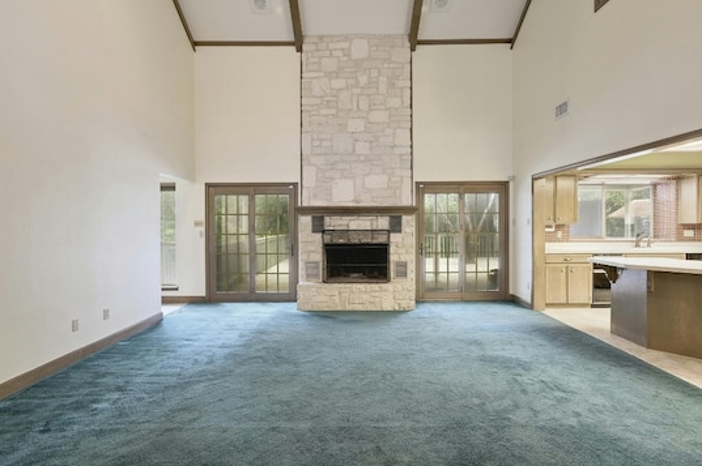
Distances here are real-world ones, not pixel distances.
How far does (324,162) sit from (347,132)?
2.17ft

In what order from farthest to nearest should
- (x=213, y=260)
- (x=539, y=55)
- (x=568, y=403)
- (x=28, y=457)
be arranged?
(x=213, y=260) > (x=539, y=55) > (x=568, y=403) > (x=28, y=457)

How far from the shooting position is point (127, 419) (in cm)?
269

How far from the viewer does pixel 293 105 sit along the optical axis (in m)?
6.64

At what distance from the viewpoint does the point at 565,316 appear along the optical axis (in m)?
5.57

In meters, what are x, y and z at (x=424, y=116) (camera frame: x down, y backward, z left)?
(-2.09, -6.63, -1.31)

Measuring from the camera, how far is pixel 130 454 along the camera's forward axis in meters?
2.28

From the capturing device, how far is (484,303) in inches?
258

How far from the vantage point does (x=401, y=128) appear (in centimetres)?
658

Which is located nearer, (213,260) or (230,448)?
(230,448)

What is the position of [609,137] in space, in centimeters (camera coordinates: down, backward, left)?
(-108, -414, -291)

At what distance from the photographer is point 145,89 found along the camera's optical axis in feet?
16.9

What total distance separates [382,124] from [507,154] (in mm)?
2336

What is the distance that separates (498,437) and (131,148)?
16.7 ft

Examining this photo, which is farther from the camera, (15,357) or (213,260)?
(213,260)

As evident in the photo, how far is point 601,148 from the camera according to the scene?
4.29 metres

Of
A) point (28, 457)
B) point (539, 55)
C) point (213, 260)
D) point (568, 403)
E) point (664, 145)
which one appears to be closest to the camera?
point (28, 457)

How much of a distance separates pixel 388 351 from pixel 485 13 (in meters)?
5.73

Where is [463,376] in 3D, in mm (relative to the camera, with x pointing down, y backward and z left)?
(1306, -3395, -1025)

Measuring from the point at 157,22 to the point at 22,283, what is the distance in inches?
165

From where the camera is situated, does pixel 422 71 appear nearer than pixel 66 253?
No

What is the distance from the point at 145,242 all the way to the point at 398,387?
12.8 ft

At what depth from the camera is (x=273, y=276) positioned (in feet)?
22.6
